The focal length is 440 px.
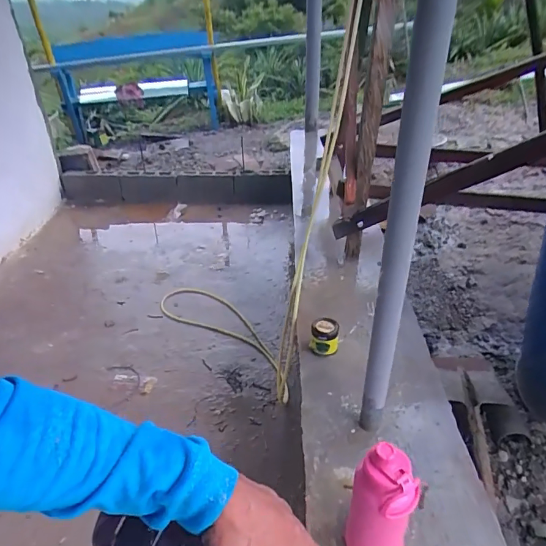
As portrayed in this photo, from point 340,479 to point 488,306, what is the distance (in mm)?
1150

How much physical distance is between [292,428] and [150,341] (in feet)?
2.49

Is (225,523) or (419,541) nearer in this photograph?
(225,523)

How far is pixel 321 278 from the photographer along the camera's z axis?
150.8 centimetres

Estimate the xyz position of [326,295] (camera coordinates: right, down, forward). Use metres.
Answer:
(0.178, 0.074, 1.462)

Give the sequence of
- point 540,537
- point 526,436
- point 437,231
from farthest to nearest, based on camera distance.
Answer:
point 437,231
point 526,436
point 540,537

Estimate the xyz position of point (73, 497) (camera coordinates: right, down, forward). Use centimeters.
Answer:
(-14.4, 16.2, 31.8)

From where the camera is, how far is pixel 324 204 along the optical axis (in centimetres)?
197.6

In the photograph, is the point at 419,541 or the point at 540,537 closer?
the point at 419,541

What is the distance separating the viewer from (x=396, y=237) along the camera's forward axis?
0.70 metres

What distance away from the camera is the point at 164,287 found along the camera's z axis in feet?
7.34

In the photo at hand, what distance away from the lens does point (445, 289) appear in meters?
1.87

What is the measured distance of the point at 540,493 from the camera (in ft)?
3.65

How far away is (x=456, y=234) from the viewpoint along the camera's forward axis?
233.8 cm

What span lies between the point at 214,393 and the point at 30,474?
4.733 ft

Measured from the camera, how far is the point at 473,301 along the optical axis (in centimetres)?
177.9

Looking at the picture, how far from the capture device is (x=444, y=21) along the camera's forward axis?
1.645 ft

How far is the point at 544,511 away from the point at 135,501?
45.45 inches

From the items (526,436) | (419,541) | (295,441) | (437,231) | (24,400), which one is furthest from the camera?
(437,231)

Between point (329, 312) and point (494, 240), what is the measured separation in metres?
1.23

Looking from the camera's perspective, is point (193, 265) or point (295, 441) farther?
point (193, 265)

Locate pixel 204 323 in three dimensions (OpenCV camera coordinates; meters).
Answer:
(-0.321, 0.235, 2.048)

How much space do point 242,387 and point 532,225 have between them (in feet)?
5.22
